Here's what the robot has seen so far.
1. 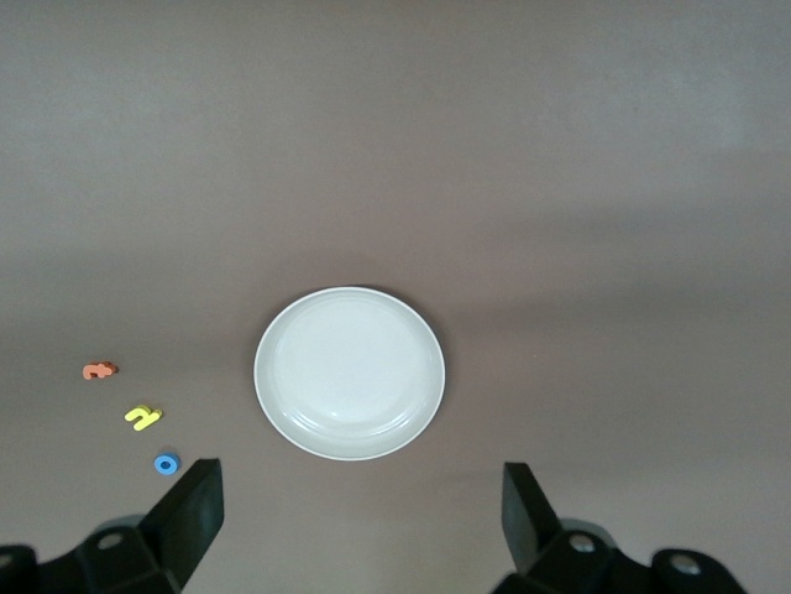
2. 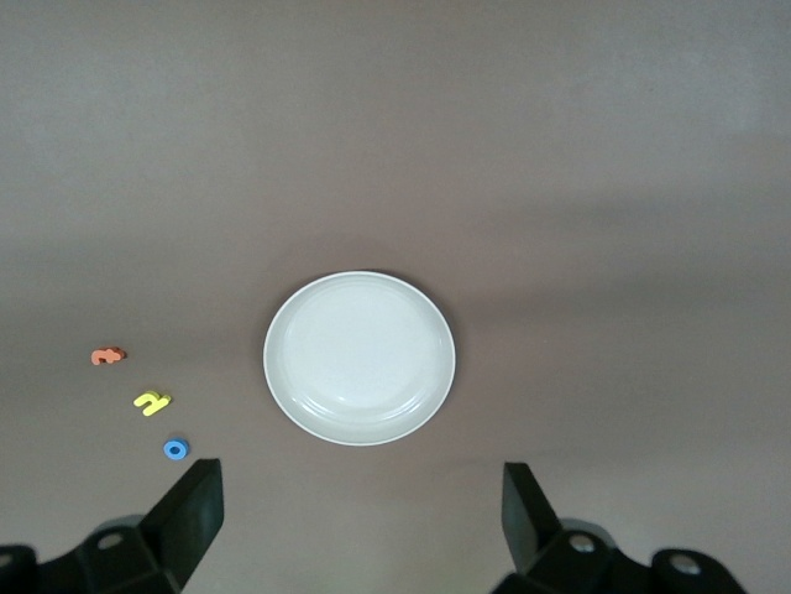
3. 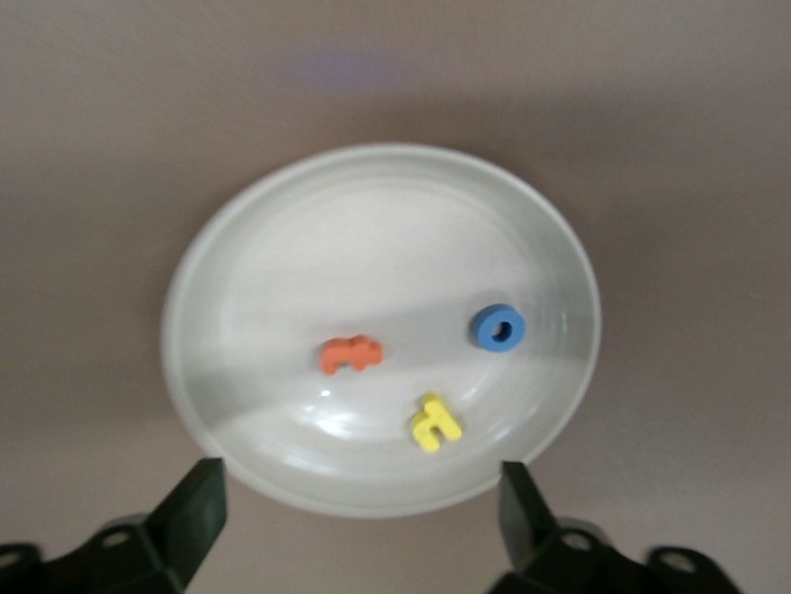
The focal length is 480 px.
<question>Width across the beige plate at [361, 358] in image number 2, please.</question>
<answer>approx. 7.8 inches</answer>
